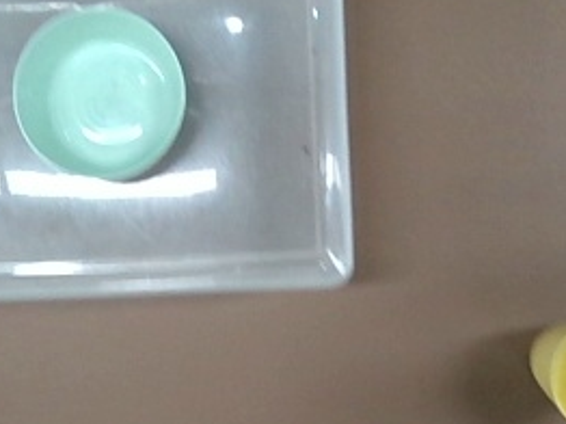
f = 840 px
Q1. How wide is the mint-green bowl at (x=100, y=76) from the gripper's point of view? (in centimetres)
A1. 12.8cm

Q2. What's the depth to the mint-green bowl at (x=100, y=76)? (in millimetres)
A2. 624mm

